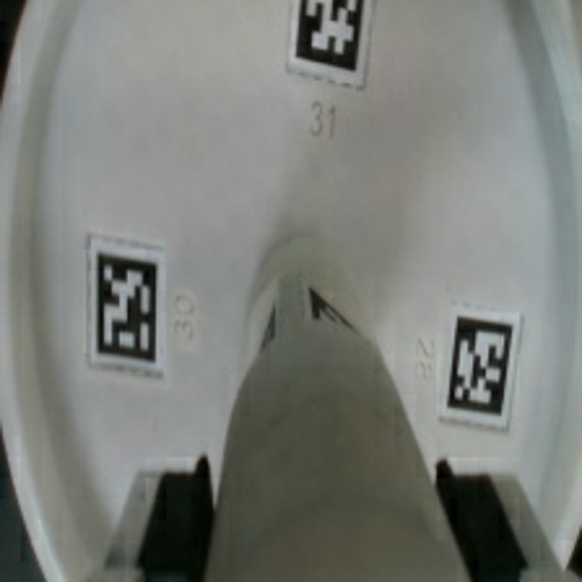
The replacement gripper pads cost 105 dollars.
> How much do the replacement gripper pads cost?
The replacement gripper pads cost 105 dollars.
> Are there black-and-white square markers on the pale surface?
Yes, there are.
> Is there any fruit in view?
No, none.
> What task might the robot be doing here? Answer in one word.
Calibration
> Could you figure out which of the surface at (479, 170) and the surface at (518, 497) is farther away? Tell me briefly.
The farther one is the surface at (479, 170).
